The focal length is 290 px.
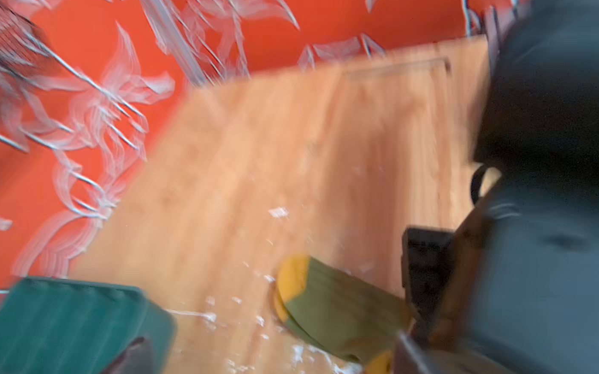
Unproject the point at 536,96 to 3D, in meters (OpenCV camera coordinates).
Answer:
(0.085, -0.031, 0.115)

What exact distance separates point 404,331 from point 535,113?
0.264 meters

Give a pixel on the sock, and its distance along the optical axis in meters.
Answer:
[336,307], 0.348 meters

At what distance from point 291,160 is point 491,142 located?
0.398 meters

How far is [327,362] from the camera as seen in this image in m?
0.323

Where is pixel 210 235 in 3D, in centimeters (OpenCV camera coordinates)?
(-15.4, 7.7, 47.8)

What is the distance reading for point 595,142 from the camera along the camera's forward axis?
0.115 meters

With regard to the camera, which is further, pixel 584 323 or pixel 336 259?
pixel 336 259

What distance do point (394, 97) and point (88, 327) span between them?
1.939 ft

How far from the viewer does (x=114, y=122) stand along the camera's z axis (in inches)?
25.14

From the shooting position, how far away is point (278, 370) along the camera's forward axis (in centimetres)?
33.0

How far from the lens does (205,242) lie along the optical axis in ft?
1.544

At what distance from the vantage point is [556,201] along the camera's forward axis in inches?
4.97

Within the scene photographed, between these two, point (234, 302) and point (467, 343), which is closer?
point (467, 343)

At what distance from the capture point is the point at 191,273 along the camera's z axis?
1.456 ft

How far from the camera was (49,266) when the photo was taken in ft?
1.716

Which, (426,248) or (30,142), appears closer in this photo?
(426,248)

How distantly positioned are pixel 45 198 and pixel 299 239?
20.05 inches
